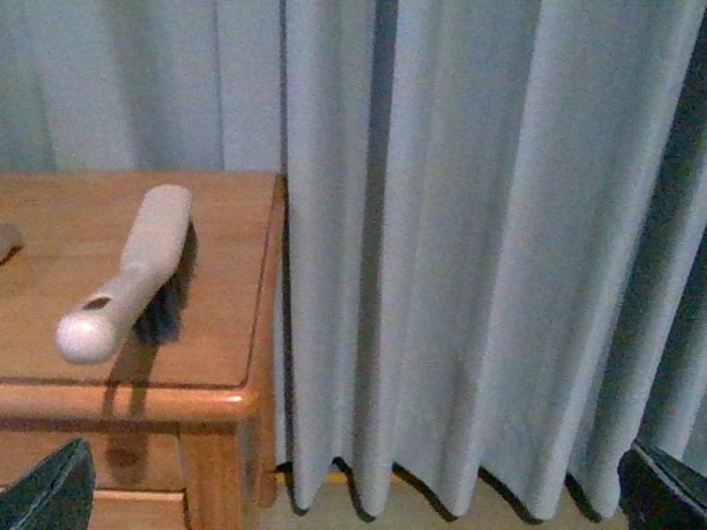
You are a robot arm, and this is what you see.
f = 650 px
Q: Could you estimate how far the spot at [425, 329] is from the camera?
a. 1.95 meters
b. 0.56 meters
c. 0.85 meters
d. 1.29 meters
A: c
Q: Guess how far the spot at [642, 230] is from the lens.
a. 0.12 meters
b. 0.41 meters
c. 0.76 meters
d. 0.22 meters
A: c
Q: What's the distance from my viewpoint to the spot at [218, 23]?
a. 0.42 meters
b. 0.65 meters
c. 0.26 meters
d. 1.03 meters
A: b
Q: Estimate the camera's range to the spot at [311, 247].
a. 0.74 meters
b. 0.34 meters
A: a
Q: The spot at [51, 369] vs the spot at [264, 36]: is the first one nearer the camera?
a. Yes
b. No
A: a
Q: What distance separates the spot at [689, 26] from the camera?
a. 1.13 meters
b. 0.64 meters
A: b
